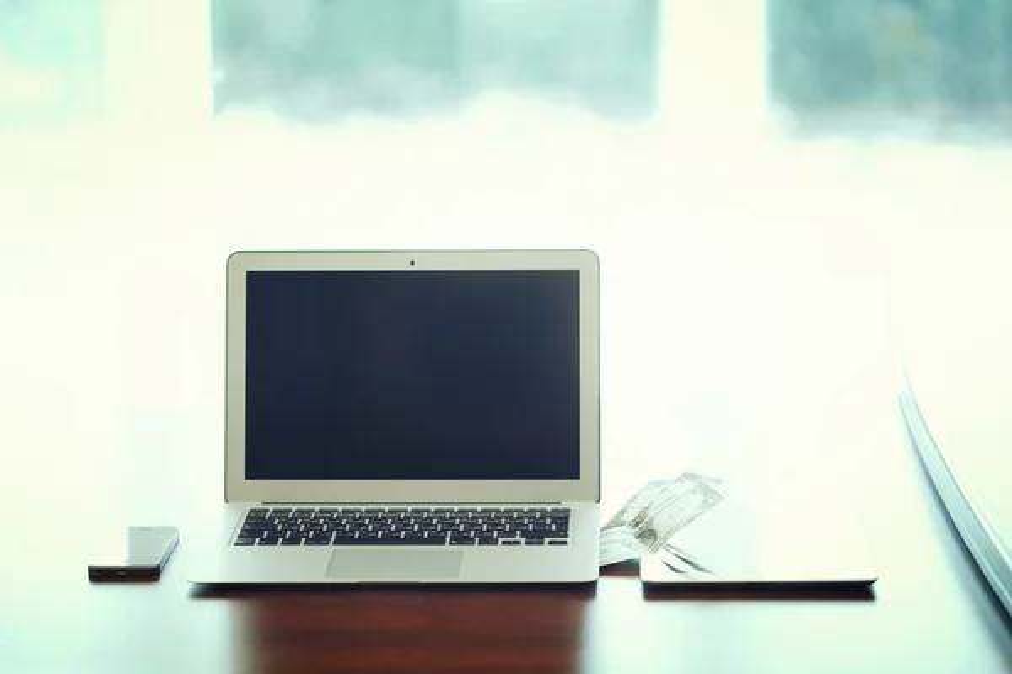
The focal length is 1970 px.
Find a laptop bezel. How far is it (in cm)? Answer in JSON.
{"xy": [414, 487], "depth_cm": 169.0}
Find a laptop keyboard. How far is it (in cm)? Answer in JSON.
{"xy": [407, 528], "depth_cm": 164.1}
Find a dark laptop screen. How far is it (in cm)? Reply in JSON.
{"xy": [412, 374], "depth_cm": 170.0}
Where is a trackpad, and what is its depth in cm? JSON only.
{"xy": [395, 563], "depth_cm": 158.8}
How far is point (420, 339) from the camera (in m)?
1.70
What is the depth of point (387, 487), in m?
1.69
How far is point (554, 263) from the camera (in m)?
1.70
